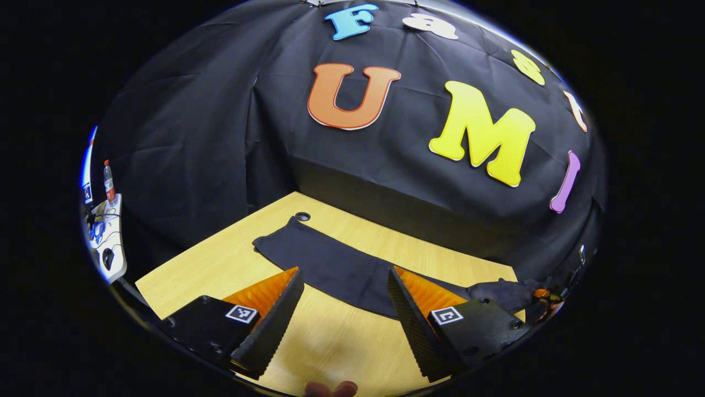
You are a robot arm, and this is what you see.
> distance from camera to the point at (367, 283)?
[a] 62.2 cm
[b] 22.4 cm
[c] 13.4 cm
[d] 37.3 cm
d
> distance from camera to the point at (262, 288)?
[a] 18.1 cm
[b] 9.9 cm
b
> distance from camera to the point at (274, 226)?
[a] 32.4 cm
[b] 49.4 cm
b
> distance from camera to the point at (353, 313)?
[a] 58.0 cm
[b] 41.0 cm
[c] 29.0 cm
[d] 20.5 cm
c
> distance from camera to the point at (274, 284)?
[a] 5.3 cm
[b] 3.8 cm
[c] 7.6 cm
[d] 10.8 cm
d
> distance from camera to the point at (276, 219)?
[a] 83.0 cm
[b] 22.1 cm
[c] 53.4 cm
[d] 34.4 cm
c
